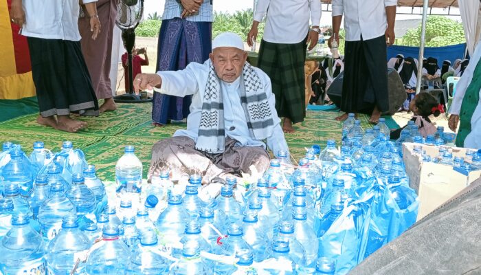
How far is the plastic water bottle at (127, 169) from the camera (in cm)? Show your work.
Opposite edges: (125, 146), (125, 186)
True size ≈ 23.1 cm
Size in pixels = 186 - 146 = 40 px
Focal length ≈ 530 px
Distance from the camera = focal length × true size / size in pixels = 530 × 23.1 / 40 = 306.1 cm
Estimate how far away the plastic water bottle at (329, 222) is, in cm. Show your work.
Opposite edges: (341, 203), (317, 235)
True size ≈ 15.9 cm
Size in pixels = √((341 - 317)² + (235 - 203)²) = 40 px
Distance from the camera = focal length × true size / size in pixels = 530 × 15.9 / 40 = 210.7 cm
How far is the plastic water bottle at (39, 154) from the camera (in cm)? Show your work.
Opposite edges: (34, 142), (49, 161)
True size ≈ 13.3 cm
Size in pixels = √((49 - 34)² + (161 - 142)²) = 24 px
Distance from the camera = focal length × true size / size in pixels = 530 × 13.3 / 24 = 293.7 cm
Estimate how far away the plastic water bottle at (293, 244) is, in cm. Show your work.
Opposite edges: (281, 221), (301, 267)
True size ≈ 16.9 cm
Size in pixels = √((301 - 281)² + (267 - 221)²) = 50 px
Distance from the camera = focal length × true size / size in pixels = 530 × 16.9 / 50 = 179.1 cm
